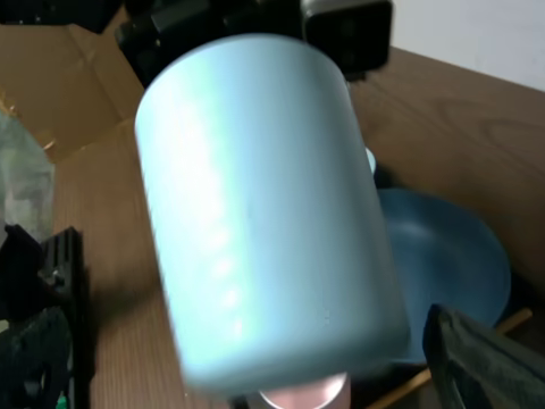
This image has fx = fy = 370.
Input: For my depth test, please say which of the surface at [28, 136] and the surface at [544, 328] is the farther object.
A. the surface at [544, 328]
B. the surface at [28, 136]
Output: B. the surface at [28, 136]
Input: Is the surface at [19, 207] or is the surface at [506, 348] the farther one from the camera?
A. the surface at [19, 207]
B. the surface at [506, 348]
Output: A. the surface at [19, 207]
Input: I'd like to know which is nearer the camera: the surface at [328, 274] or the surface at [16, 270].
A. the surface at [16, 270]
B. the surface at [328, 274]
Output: B. the surface at [328, 274]
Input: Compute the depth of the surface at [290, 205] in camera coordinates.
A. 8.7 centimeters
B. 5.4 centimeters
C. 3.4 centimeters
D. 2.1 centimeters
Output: A. 8.7 centimeters
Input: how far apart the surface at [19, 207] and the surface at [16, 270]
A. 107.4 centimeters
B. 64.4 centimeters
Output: B. 64.4 centimeters
